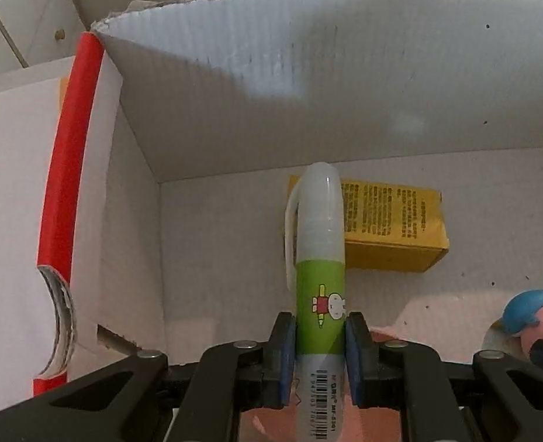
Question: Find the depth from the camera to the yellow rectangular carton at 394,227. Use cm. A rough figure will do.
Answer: ~18 centimetres

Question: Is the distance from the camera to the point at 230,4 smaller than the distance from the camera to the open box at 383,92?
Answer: yes

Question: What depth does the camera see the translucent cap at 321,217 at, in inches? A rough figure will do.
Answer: ~6 inches

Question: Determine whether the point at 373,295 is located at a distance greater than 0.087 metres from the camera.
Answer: yes

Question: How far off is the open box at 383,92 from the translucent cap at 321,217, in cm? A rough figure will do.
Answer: ~7 centimetres

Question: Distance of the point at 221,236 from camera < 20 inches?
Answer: yes

